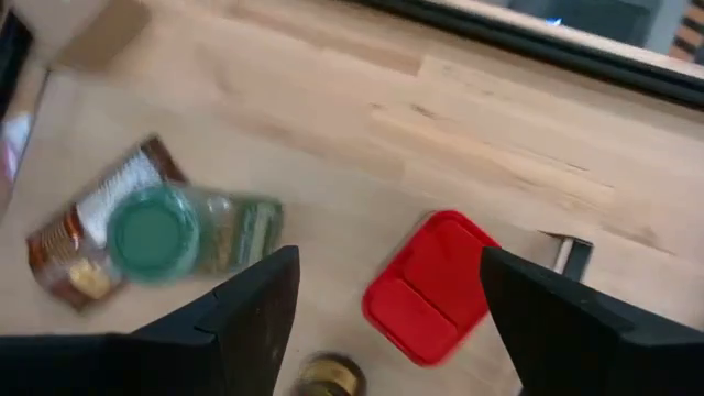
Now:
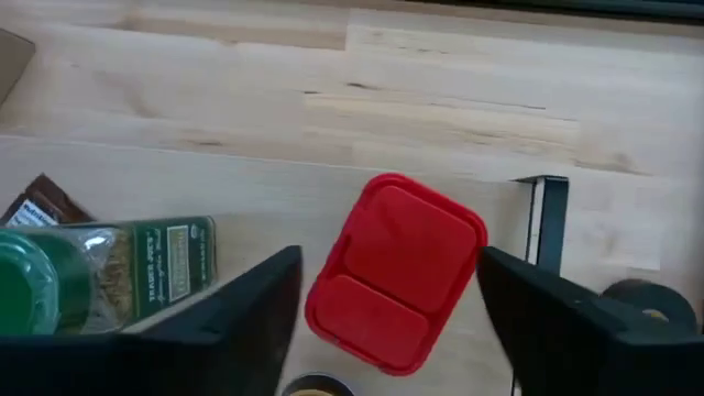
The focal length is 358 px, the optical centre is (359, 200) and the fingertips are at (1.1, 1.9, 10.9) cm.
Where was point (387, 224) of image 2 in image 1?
[443, 248]
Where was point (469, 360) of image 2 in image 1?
[471, 375]
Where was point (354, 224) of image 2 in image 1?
[418, 242]
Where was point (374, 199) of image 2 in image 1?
[437, 227]
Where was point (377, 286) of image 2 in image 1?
[423, 294]
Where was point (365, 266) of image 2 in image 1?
[418, 276]
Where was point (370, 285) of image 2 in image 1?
[418, 292]
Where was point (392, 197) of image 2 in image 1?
[451, 229]
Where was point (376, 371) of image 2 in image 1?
[406, 359]
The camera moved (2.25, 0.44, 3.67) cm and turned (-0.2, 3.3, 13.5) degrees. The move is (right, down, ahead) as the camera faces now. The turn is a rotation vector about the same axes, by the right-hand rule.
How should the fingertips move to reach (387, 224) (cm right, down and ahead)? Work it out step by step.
Match in image 1: (443, 248)
Lens distortion: small
Corrected for the turn = (443, 248) rotated by (0.2, -3.3, -13.5) degrees = (430, 228)
Parallax in x = 430 - 387 = 43 px
Pixels from centre = 430 - 359 = 71 px
Depth = (focal length · move right - pixels from centre · move ahead) / parallax = (358 · 2.25 - 71 · 3.67) / 43 = (805.5 - 260.57) / 43 = 544.93 / 43 = 12.7 cm
Right of the camera = (x - centre x) · depth / focal length = (387 - 359) · 12.7 / 358 = 1.0 cm
Down from the camera = (y - centre y) · depth / focal length = (224 - 200) · 12.7 / 358 = 0.9 cm
From the fingertips = (right, down, depth) - fingertips = (1.0, 0.9, 12.7) - (1.1, 1.9, 10.9) = (-0.1, -1.0, 1.8) cm
Is that point where the fingertips would close? no
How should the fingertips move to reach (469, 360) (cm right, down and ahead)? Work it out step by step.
Match in image 1: (471, 375)
Lens distortion: small
Corrected for the turn = (471, 375) rotated by (0.2, -3.3, -13.5) degrees = (485, 342)
Parallax in y = 342 - 360 = -18 px
Pixels from centre = 342 - 200 = 142 px
Depth = (focal length · move down - pixels from centre · move ahead) / parallax = (358 · 0.44 - 142 · 3.67) / (-18) = (157.52 - 521.14) / (-18) = -363.62 / (-18) = 20.2 cm
Right of the camera = (x - centre x) · depth / focal length = (469 - 359) · 20.2 / 358 = 6.2 cm
Down from the camera = (y - centre y) · depth / focal length = (360 - 200) · 20.2 / 358 = 9.0 cm
From the fingertips = (right, down, depth) - fingertips = (6.2, 9.0, 20.2) - (1.1, 1.9, 10.9) = (5.1, 7.1, 9.3) cm
Is that point where the fingertips would close? no
